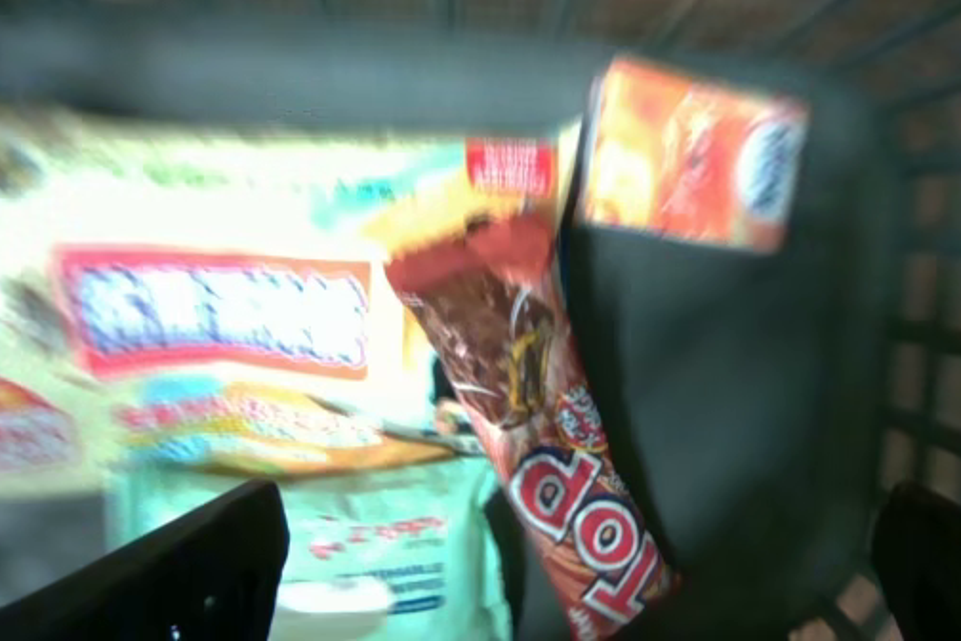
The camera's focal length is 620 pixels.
fingertips to the overlapping orange packet near (695, 145): 172 millimeters.
range to the brown wrapper near (531, 430) from gripper tips: 110 millimeters.
